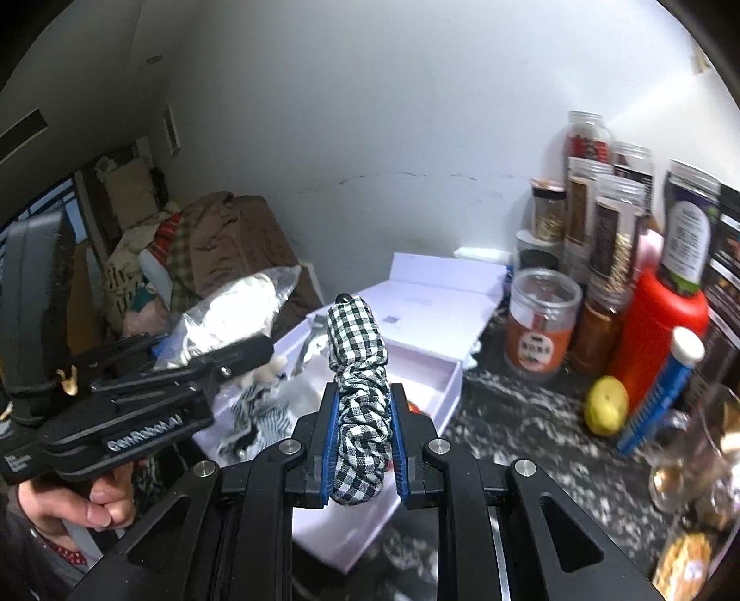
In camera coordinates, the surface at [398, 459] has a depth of eight centimetres.
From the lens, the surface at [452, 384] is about twenty-six centimetres away.
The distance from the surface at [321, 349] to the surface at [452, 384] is sixteen centimetres.
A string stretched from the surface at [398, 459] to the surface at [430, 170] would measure fifty-four centimetres.
